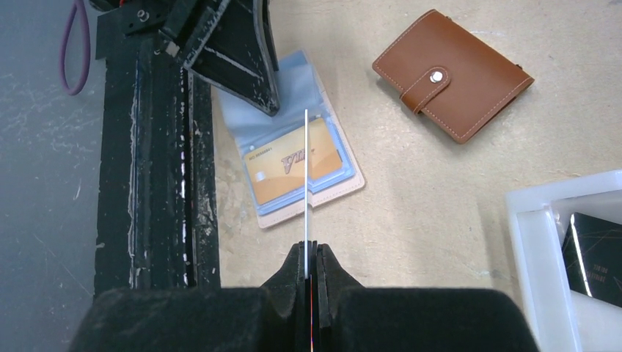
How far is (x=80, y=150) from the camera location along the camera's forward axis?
0.377 m

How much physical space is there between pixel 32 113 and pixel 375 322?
0.551 meters

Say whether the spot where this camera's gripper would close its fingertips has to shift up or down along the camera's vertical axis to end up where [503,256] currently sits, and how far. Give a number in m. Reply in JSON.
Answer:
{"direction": "down", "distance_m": 0.031}

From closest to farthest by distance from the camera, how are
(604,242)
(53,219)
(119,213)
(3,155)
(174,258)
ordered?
(604,242) < (174,258) < (119,213) < (53,219) < (3,155)

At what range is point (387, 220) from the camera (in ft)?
0.879

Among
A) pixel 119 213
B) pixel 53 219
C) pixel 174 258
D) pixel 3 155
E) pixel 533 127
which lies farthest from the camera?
pixel 3 155

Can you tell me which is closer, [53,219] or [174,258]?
[174,258]

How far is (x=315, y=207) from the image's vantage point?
28.5 centimetres

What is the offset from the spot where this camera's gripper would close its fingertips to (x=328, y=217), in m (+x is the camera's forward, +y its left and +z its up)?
(0.135, -0.012, -0.007)

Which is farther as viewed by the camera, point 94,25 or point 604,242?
point 94,25

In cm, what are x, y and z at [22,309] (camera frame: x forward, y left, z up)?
(35.3, 33.0, -14.5)

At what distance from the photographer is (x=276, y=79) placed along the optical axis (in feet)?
1.023

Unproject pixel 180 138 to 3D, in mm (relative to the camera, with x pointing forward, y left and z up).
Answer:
(344, 148, 45)

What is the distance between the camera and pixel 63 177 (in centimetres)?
37.6

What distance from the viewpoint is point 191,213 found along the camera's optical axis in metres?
0.328

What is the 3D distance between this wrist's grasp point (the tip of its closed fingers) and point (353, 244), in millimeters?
131

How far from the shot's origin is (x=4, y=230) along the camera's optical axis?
38.7 cm

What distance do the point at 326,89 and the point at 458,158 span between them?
0.445ft

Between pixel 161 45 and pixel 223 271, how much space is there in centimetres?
28.0

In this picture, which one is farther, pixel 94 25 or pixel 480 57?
pixel 94 25

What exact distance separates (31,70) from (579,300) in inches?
25.95

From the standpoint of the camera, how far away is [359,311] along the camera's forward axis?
3.3 centimetres

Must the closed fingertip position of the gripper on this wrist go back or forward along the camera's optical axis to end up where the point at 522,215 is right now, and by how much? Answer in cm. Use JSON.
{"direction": "forward", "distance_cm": 5.9}

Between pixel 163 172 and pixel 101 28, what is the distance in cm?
23.3

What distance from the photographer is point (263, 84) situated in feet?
0.871

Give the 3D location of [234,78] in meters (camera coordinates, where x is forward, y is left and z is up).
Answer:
(0.262, 0.068, 0.084)

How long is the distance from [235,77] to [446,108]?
17.2 cm
